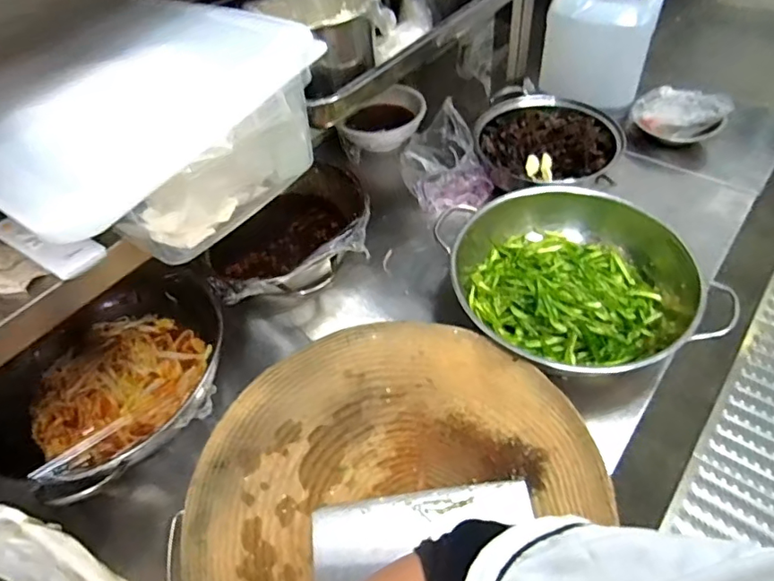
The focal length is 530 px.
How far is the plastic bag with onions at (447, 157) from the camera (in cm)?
95.9
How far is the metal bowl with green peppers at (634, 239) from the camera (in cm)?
78.5
